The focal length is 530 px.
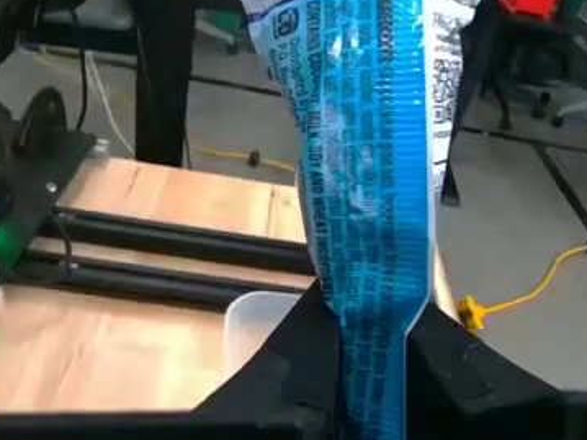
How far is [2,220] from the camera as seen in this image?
0.408 m

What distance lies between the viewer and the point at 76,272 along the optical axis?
0.398 m

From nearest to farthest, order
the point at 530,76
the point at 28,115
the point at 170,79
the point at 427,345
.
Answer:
the point at 427,345, the point at 28,115, the point at 170,79, the point at 530,76

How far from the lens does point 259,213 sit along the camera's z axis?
1.716 ft

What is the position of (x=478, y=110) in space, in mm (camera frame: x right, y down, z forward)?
(1060, -630, 3000)

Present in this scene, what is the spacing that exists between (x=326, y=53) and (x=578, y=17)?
207.5cm

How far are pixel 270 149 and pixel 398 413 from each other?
2.173 m

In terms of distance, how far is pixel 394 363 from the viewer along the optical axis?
0.079 m

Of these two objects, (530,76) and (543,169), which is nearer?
(543,169)

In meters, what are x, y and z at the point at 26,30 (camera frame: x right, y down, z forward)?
(-0.235, -0.167, 0.464)

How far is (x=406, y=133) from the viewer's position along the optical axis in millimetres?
78

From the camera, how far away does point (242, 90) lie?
2.614 meters

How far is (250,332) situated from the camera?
33.5cm

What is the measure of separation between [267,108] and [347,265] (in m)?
2.497

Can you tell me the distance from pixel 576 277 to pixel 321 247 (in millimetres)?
2139

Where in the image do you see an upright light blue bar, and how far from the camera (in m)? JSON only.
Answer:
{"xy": [368, 156], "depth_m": 0.080}

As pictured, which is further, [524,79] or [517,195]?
[524,79]

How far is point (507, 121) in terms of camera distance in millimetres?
2893
